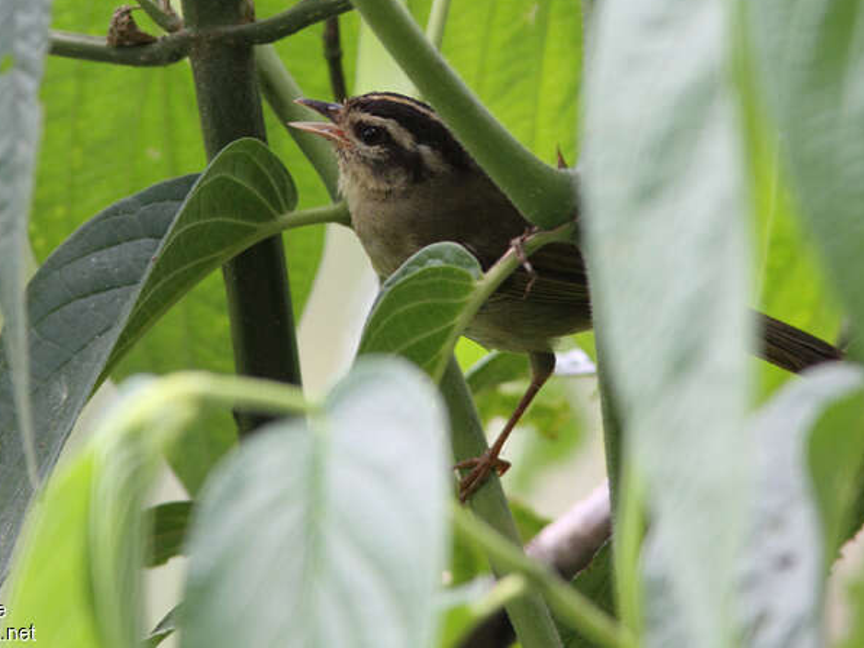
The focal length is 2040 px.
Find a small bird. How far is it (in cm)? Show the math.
Location: (480, 218)
Edge pixels: (297, 100), (798, 370)
Size in pixels = sqrt((798 - 297)**2 + (370 - 100)**2) = 569 px
Real size ~ 12.0 cm
Depth = focal length * real size / size in pixels = 2040 * 12.0 / 569 = 43.0 cm
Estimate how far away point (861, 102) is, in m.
0.180
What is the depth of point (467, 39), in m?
0.344
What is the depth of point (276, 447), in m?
0.193
